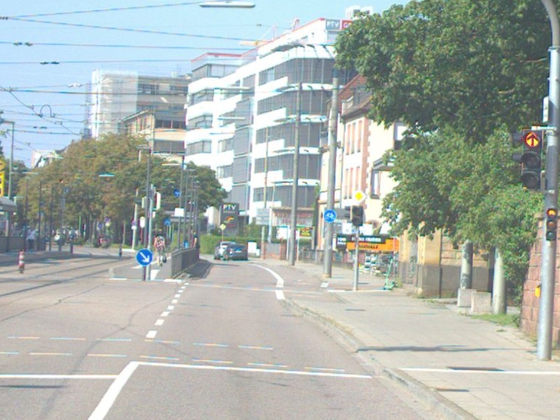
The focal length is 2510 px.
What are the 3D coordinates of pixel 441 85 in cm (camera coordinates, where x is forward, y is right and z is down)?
(4799, 310, -236)

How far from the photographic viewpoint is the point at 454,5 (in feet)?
149

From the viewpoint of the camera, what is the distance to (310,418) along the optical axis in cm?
2183

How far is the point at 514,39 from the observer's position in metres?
42.8

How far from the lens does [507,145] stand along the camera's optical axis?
5839 cm

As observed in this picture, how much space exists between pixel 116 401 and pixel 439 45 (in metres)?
22.9

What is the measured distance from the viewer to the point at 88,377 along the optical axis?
26.2 meters

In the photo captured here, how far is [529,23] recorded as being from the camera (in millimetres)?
43202

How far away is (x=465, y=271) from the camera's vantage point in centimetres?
7842

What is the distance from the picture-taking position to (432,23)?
4554 cm

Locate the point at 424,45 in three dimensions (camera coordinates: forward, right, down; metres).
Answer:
(45.35, 2.60, -2.97)

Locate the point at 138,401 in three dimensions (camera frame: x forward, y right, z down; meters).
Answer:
(23.33, -1.31, 1.77)

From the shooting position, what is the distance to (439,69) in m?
45.9
